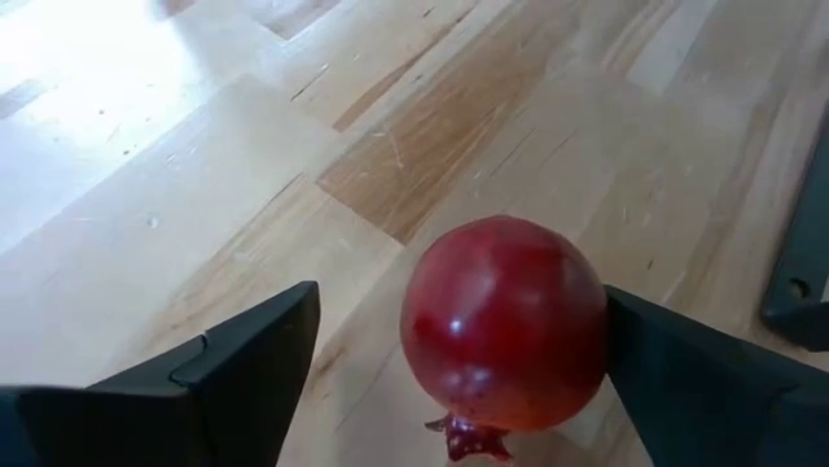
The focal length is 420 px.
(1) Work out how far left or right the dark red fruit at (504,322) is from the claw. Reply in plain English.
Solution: To be in line with the dark red fruit at (504,322), the fingertips should slide 0.007 m right.
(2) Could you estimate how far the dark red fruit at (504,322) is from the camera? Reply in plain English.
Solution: The distance from the camera to the dark red fruit at (504,322) is 0.084 m.
